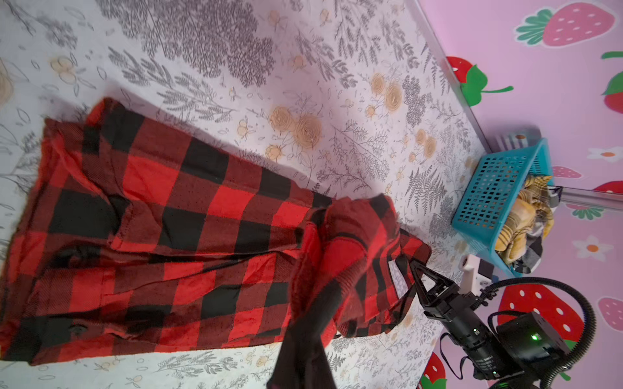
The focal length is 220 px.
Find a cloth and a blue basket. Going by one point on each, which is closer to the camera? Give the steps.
Cloth: pixel (154, 254), depth ≈ 23.0 cm
Blue basket: pixel (496, 184), depth ≈ 48.4 cm
Comparison: 23.0 < 48.4
Closer: cloth
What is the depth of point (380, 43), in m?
0.321
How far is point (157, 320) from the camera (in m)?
0.237
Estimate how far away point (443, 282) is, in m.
0.395
